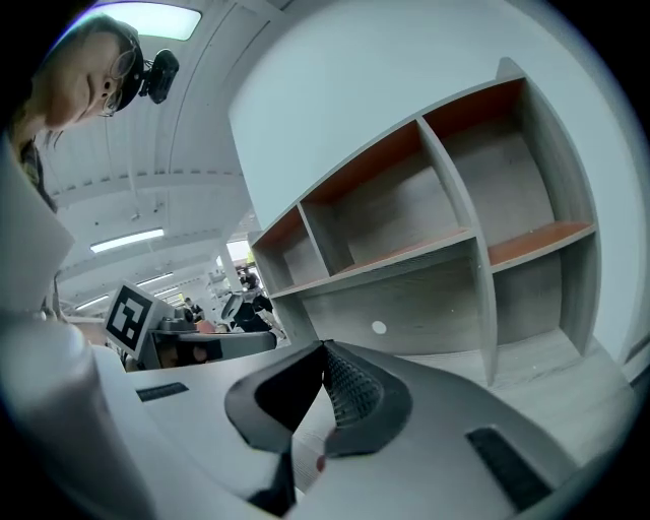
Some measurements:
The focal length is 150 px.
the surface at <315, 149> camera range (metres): 0.433
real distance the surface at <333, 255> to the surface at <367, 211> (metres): 0.153
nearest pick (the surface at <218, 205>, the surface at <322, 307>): surface at <322, 307>
